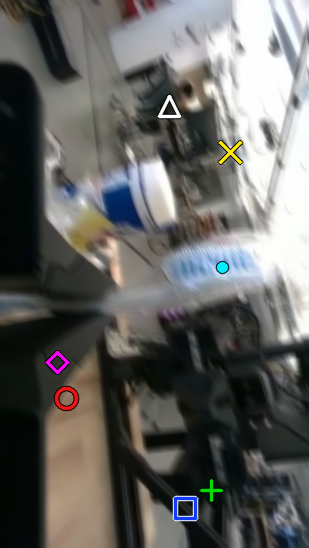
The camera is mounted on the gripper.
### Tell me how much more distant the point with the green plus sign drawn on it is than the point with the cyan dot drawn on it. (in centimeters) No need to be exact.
22 centimeters

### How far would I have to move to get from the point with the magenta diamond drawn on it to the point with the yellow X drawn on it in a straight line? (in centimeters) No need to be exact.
572 centimeters

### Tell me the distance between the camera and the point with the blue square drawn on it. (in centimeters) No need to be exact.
46 centimeters

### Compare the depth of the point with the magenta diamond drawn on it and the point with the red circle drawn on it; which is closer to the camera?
the point with the magenta diamond drawn on it

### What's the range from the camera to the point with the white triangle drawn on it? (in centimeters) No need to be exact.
383 centimeters

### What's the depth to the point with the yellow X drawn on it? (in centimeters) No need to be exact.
509 centimeters

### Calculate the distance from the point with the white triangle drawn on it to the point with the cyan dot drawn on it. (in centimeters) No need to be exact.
444 centimeters

